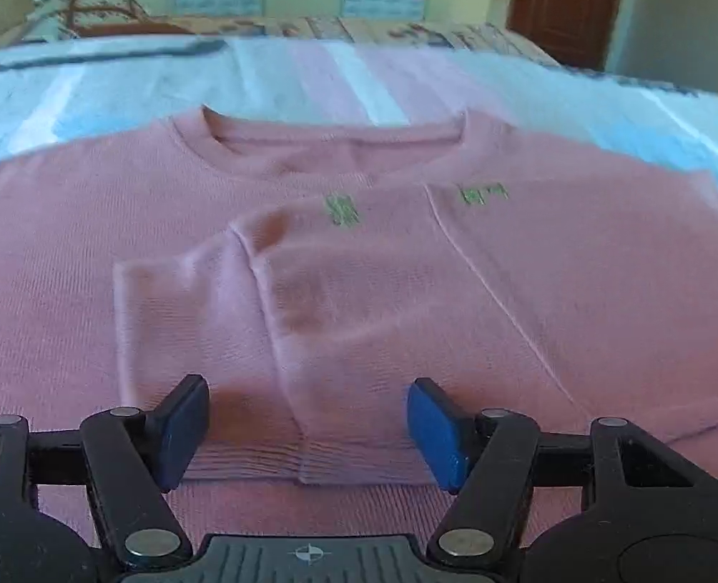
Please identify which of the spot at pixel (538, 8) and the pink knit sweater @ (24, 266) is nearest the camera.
pink knit sweater @ (24, 266)
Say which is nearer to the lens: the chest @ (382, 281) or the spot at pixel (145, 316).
spot at pixel (145, 316)
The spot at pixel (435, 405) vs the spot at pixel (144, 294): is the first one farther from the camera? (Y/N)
N
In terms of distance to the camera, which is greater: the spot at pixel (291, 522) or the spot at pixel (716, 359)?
spot at pixel (716, 359)
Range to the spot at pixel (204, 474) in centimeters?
13.8
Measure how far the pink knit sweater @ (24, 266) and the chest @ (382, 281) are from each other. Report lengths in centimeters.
14.5
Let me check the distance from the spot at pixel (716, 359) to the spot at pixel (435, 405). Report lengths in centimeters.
15.5
